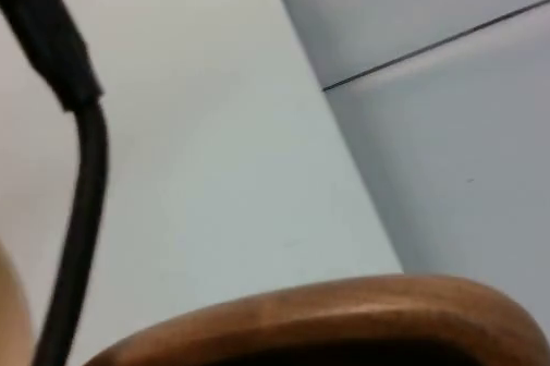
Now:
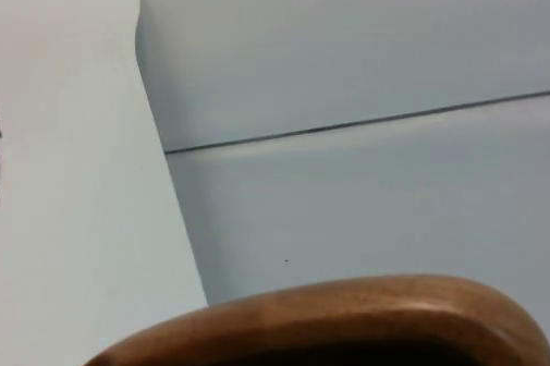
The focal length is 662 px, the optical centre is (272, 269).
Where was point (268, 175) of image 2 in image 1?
[437, 90]
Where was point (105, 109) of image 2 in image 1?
[255, 57]
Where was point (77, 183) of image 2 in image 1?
[240, 139]
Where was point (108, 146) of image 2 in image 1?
[264, 95]
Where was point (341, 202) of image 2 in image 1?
[527, 102]
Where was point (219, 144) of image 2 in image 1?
[378, 67]
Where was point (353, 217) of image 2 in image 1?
[544, 117]
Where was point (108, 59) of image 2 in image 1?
[250, 3]
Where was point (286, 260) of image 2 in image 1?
[471, 180]
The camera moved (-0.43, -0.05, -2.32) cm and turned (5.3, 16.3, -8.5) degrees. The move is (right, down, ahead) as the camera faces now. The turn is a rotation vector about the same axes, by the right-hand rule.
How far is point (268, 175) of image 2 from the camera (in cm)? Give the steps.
Same point in image 1: (437, 90)
Lens distortion: small
With the camera's turn undone = (437, 90) rotated by (-5.3, -16.3, 8.5) degrees = (263, 170)
Shift in x = 263 - 268 = -5 px, too small to triangulate
Estimated depth ≈ 55.5 cm
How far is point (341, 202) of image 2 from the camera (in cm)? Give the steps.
Same point in image 1: (527, 102)
Lens distortion: small
With the camera's turn undone = (527, 102) rotated by (-5.3, -16.3, 8.5) degrees = (341, 198)
Shift in y = 198 - 202 = -4 px, too small to triangulate
Estimated depth ≈ 53.3 cm
